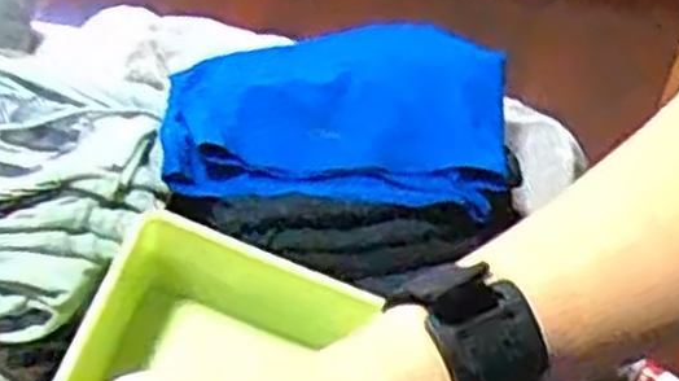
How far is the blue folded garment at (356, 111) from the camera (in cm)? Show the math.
Edges: (166, 104), (505, 130)
Real size ~ 32.2 cm
Size in pixels = sqrt((505 - 166)**2 + (130 - 104)**2) = 340 px
Focal length ~ 1030 px
Distance = focal length * real size / size in pixels = 1030 * 32.2 / 340 = 97.5 cm
